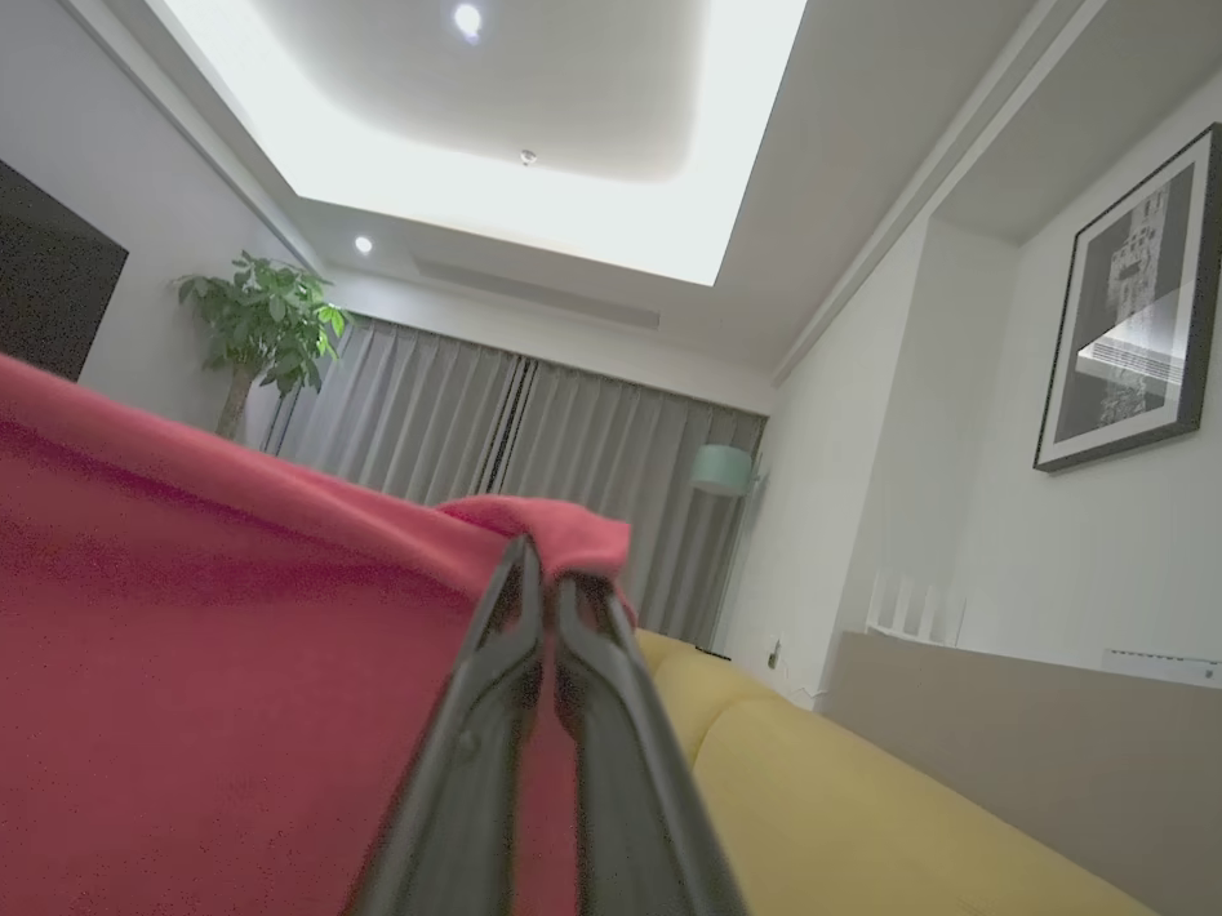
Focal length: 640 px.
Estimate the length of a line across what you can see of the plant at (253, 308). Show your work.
Physical size ≈ 77.2 cm
Opposite edges: (233, 262), (290, 393)
Apparent size = √((290 − 233)² + (393 − 262)²) = 143 px
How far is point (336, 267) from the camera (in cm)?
407.4
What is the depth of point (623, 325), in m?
3.821
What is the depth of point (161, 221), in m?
2.791
